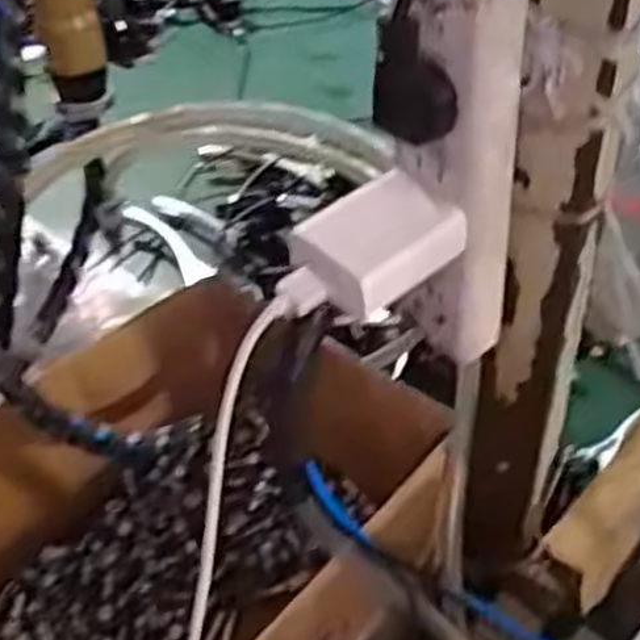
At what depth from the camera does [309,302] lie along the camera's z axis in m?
0.374

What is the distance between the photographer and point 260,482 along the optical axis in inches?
26.86

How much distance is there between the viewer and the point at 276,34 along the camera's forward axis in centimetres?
125.4

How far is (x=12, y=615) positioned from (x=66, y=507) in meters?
0.070

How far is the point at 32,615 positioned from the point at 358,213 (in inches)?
14.18

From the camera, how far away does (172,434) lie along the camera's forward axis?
579 mm

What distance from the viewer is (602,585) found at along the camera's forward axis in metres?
0.578

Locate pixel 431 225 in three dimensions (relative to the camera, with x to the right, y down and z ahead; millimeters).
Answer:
(46, -39, 387)

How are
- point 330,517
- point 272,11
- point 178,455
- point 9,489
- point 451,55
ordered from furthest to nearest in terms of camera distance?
point 272,11 > point 178,455 > point 9,489 > point 330,517 > point 451,55

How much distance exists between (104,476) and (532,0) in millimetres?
433

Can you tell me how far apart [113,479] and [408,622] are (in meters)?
0.221

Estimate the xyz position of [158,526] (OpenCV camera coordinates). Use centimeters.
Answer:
(-10.6, 13.6, 65.8)

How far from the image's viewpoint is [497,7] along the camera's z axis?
0.325 meters

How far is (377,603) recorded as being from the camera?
0.539 m

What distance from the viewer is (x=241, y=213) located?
2.887ft

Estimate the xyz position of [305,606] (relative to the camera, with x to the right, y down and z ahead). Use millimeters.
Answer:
(-6, 138, 481)

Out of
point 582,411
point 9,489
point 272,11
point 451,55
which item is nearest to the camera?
point 451,55

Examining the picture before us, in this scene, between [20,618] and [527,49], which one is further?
[20,618]

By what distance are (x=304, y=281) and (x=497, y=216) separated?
0.090 m

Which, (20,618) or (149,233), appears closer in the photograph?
(20,618)

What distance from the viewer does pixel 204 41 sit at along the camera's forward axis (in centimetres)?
121.4

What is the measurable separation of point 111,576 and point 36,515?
0.061 meters

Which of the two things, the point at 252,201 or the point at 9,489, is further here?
the point at 252,201
